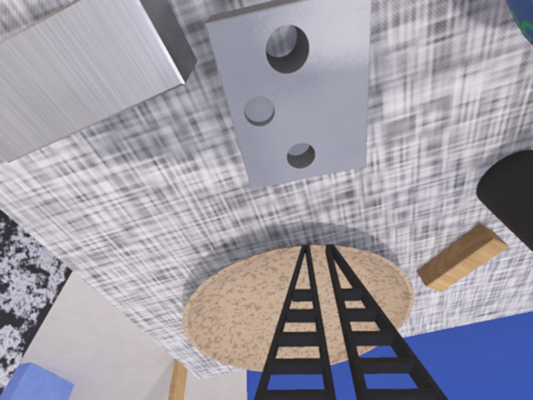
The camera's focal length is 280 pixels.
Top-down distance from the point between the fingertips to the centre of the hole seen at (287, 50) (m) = 0.066 m
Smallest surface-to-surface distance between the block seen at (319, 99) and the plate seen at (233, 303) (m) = 0.057 m
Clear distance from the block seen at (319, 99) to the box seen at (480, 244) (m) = 0.130 m
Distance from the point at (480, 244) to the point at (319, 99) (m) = 0.173 m
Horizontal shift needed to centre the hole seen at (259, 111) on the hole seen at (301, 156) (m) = 0.028 m
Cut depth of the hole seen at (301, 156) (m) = 0.013 m
